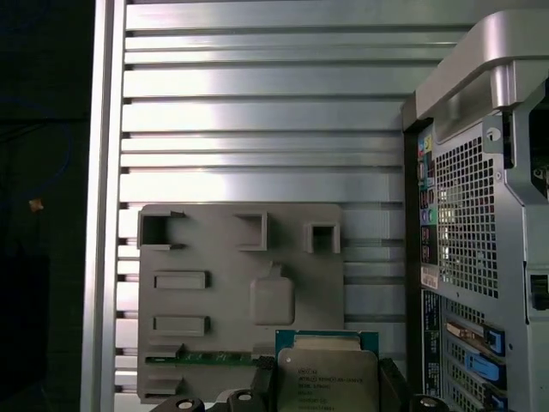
Q: Kindly provide the distance between the surface at <46, 91> and the grey tray @ <224, 284>. Give it in mm. A rough figure will do. Spell it out.
A: One thousand two hundred fifty-two millimetres
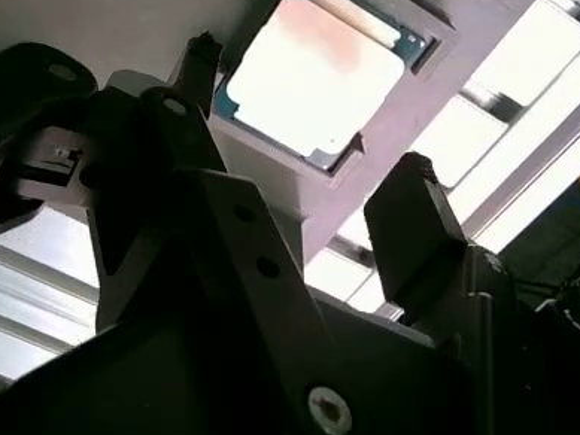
Q: Kindly provide the distance between the cpu @ <312, 76> and the surface at <187, 118>. Give it in mm. A rough figure will do. Spell it out.
A: Seventy millimetres
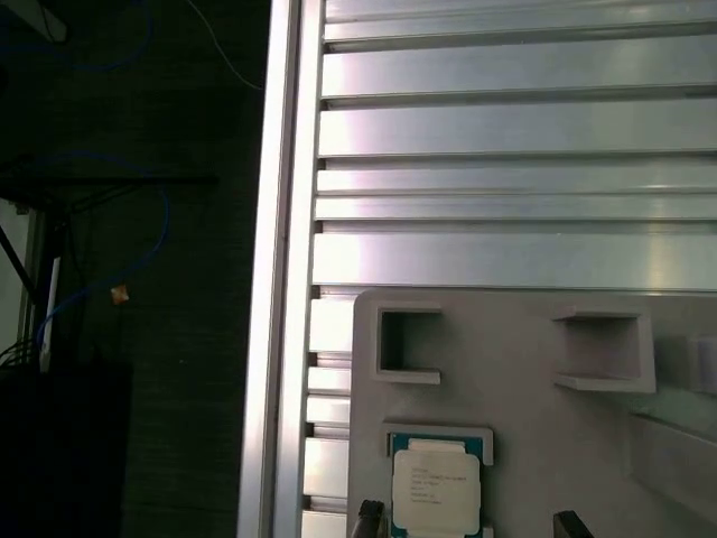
Q: Kindly provide the distance between the surface at <312, 219> and the cpu @ <436, 488>. Give it in mm. A rough figure will do. Spell it out.
A: One hundred sixty-one millimetres
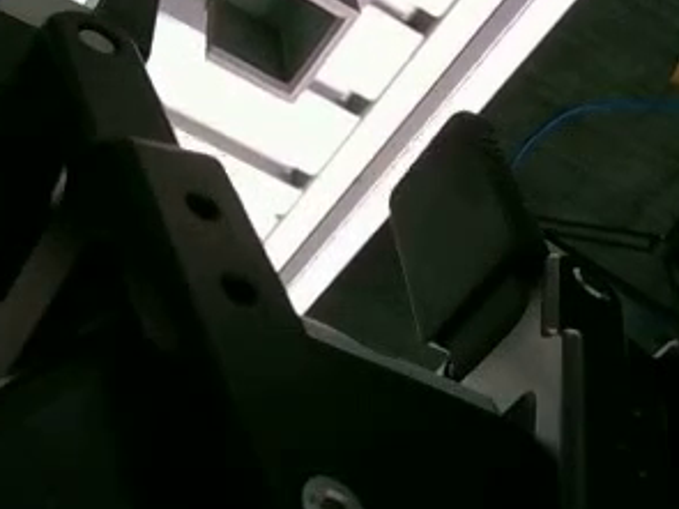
Q: Kindly provide the distance between the surface at <226, 346> and the surface at <618, 130>. Give it in mm. A rough figure will do. Spell it out.
A: One thousand two hundred fifty-nine millimetres
